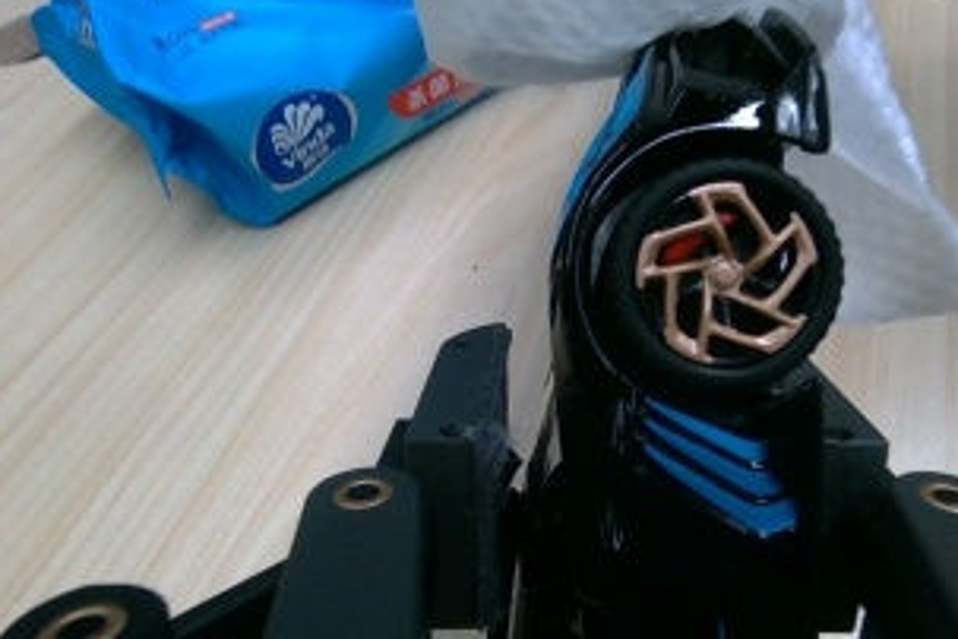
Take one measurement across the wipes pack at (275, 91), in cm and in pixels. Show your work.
True span ≈ 14.1 cm
Edge pixels: (80, 91), (485, 91)
Span in the image = 485 − 80 = 405 px
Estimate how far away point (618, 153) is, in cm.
8.2
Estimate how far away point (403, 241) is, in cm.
23.0
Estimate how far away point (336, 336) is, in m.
0.208
